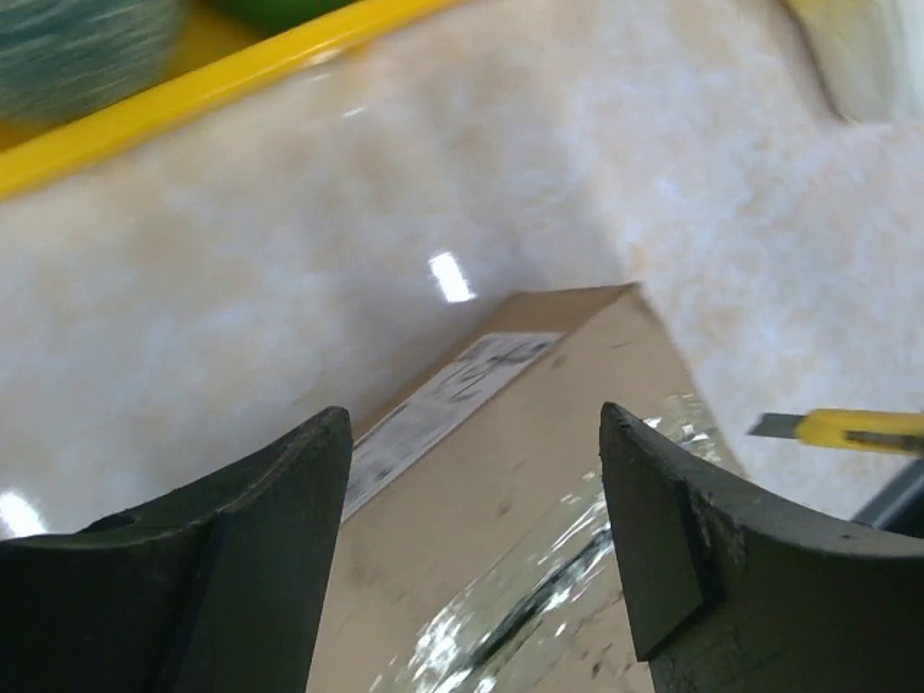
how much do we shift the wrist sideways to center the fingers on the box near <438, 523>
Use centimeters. Left: 1.3 centimeters.
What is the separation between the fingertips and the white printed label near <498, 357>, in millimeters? About 106 millimeters.
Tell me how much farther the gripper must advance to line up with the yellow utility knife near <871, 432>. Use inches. About 1.7 inches.
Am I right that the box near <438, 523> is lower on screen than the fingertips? Yes.
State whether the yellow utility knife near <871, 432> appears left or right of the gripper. Right.
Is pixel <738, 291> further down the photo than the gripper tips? No.
